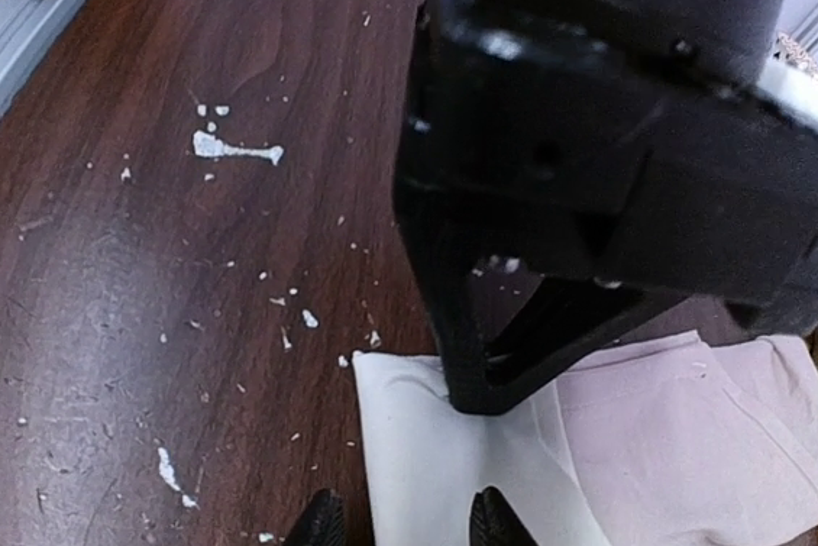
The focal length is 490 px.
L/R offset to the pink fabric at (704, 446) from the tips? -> From here, 11 cm right.
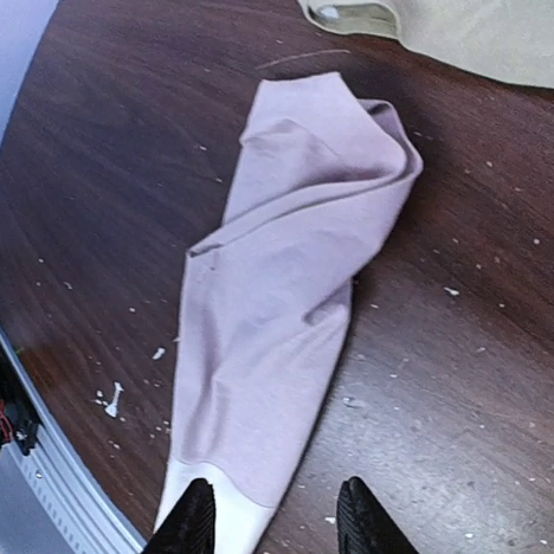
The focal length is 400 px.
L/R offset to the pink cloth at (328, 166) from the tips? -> From here, 2 cm right.
